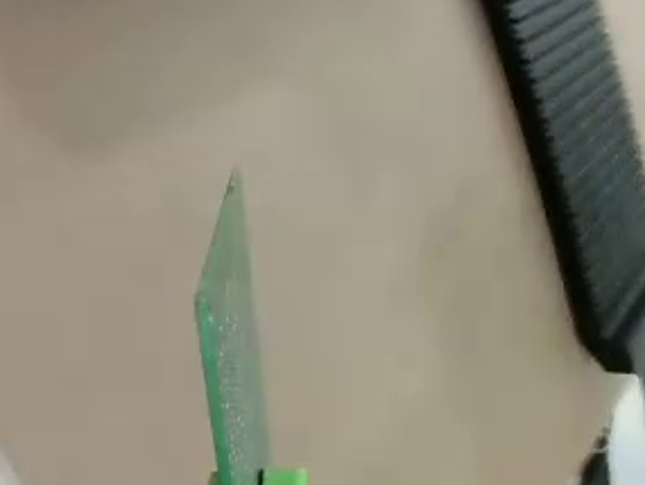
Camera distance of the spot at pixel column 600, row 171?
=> Its depth is about 68.7cm.
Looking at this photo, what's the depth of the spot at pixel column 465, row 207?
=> I'd estimate 56.3cm.
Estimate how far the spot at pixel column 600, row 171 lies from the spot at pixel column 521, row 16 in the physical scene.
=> About 16.4cm.
